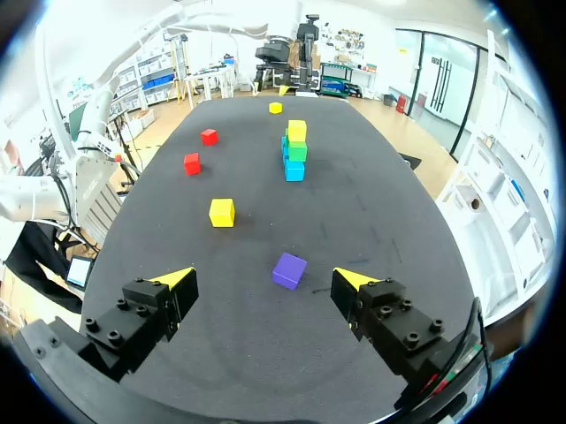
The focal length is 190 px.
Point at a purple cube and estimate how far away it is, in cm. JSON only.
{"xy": [289, 269], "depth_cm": 19.2}
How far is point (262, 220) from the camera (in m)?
0.277
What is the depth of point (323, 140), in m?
0.439
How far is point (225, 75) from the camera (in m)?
1.951
